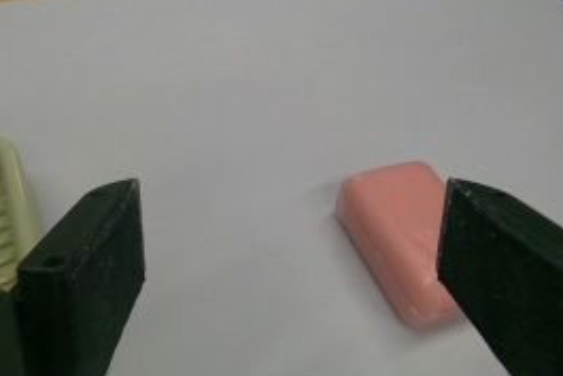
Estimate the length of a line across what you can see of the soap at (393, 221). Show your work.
Real size ≈ 7.7 cm
Edge pixels: (387, 166), (405, 323)
Size in pixels = √((405 - 387)² + (323 - 166)²) = 158 px
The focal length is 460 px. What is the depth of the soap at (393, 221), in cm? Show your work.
Depth = focal length · real size / size in pixels = 460 · 7.7 / 158 = 22.4 cm
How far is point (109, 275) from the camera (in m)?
0.081
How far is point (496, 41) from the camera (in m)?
0.394
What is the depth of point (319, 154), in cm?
27.8
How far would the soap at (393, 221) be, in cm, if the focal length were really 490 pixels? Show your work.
Depth = focal length · real size / size in pixels = 490 · 7.7 / 158 = 23.9 cm
